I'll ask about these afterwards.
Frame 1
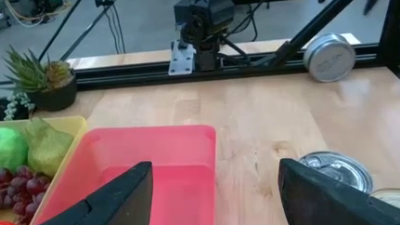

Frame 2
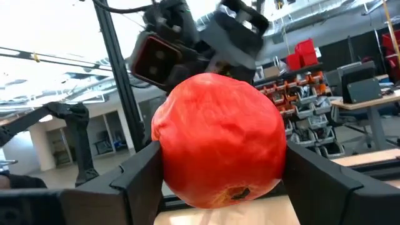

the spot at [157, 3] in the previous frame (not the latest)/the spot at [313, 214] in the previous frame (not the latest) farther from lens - the spot at [157, 3] in the previous frame (not the latest)
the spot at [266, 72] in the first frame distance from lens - 62.5 centimeters
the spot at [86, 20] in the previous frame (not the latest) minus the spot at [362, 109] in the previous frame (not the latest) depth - 315.9 centimeters
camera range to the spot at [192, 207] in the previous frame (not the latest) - 38.0 centimeters
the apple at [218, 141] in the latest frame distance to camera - 8.5 centimeters
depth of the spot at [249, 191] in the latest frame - 9.6 centimeters
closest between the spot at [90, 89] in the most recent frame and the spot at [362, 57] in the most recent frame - the spot at [362, 57] in the most recent frame
